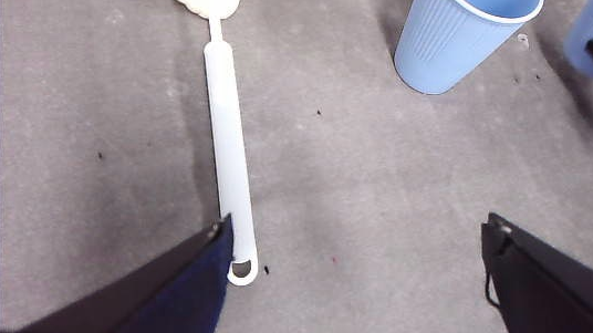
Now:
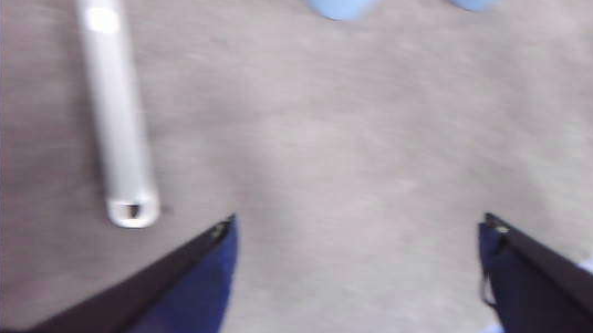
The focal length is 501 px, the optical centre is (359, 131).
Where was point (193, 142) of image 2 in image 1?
[294, 206]
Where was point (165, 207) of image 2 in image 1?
[267, 267]
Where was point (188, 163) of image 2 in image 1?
[289, 226]
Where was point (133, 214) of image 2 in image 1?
[240, 272]
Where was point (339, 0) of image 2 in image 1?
[432, 76]
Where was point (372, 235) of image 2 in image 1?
[461, 310]
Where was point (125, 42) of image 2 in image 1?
[241, 113]
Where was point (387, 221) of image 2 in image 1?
[476, 297]
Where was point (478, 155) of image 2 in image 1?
[571, 233]
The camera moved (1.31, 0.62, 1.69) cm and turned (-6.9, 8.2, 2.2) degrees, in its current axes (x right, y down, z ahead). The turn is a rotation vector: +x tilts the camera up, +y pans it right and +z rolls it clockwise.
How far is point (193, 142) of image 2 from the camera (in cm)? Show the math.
Match in image 1: (294, 206)
Lens distortion: small
Corrected for the turn = (294, 206) rotated by (6.9, -8.2, -2.2) degrees = (222, 150)
Shift in x = 222 − 193 = 29 px
Pixels from centre = 222 − 359 = -137 px
Depth = (focal length × move right − pixels from centre × move ahead) ÷ shift = (501 × 1.31 − (-137) × 1.69) ÷ 29 = (656.31 − (-231.53)) ÷ 29 = 887.84 ÷ 29 = 30.6 cm
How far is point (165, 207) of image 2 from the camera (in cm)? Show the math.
Match in image 1: (267, 267)
Lens distortion: small
Corrected for the turn = (267, 267) rotated by (6.9, -8.2, -2.2) degrees = (198, 212)
Shift in x = 198 − 165 = 33 px
Pixels from centre = 198 − 359 = -161 px
Depth = (focal length × move right − pixels from centre × move ahead) ÷ shift = (501 × 1.31 − (-161) × 1.69) ÷ 33 = (656.31 − (-272.09)) ÷ 33 = 928.4 ÷ 33 = 28.1 cm
